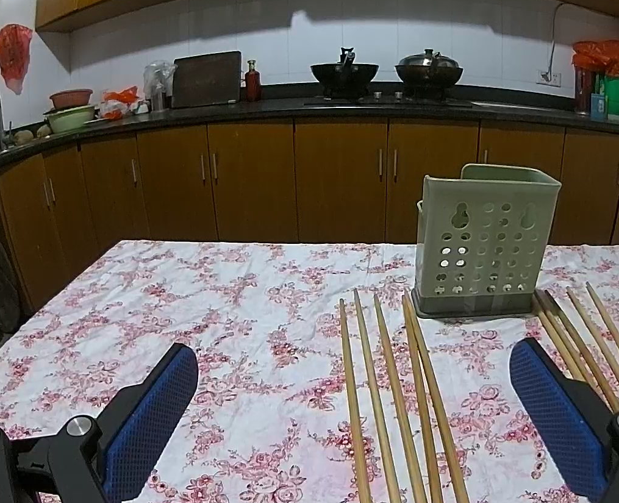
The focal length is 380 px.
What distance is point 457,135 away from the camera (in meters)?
1.399

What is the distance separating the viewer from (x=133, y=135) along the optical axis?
1.582 m

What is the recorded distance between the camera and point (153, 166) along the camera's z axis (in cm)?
162.8

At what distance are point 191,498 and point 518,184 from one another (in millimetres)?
356

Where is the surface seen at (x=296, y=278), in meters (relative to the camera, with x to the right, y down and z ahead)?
(-0.016, 0.032, 0.456)

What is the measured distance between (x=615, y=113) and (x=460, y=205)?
2076mm

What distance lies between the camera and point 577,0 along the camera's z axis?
53.97 inches

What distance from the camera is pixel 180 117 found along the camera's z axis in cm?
153.2

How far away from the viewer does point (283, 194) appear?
1605 millimetres

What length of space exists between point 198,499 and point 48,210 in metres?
1.757

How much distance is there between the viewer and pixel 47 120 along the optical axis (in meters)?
1.861

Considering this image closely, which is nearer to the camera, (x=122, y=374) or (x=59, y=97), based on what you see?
(x=122, y=374)

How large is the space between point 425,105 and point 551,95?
983mm

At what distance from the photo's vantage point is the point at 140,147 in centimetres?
159.9

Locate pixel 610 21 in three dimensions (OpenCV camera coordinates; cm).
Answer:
(181.9, -143.5, 142.5)

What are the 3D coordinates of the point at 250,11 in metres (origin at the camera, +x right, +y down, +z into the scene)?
(-0.369, -1.337, 1.793)

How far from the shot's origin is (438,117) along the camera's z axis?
4.544 feet

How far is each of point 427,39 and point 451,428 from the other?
2035mm

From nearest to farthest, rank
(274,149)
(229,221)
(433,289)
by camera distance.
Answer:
(433,289)
(274,149)
(229,221)

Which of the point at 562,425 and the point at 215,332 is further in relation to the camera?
the point at 215,332

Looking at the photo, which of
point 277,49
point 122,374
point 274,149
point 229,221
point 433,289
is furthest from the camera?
point 277,49

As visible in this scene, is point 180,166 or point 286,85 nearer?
point 180,166

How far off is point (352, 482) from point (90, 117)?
2.468 meters
